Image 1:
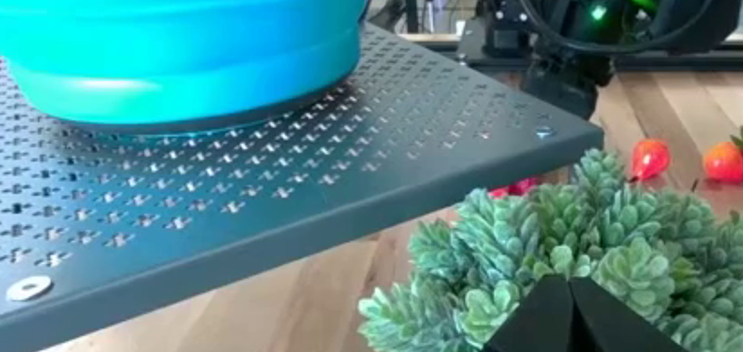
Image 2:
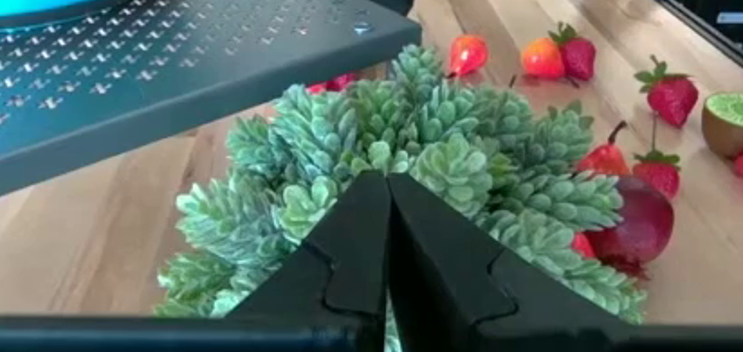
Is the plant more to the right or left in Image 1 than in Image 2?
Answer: Right.
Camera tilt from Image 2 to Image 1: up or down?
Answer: Up.
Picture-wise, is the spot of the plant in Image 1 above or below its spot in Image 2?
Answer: Below.
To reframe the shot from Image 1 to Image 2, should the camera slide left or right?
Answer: Right.
